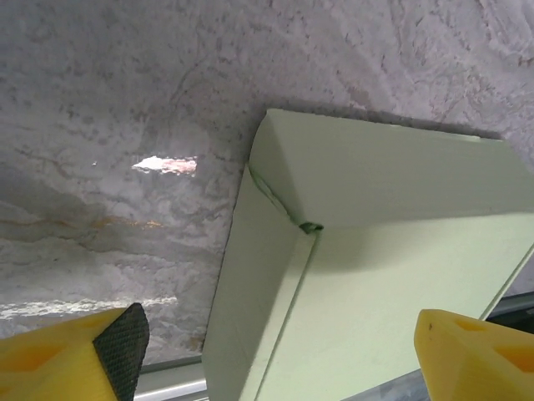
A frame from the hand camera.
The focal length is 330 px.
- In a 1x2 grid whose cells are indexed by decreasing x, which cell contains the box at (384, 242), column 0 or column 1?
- column 0
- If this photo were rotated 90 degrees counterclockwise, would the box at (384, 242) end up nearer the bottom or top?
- top
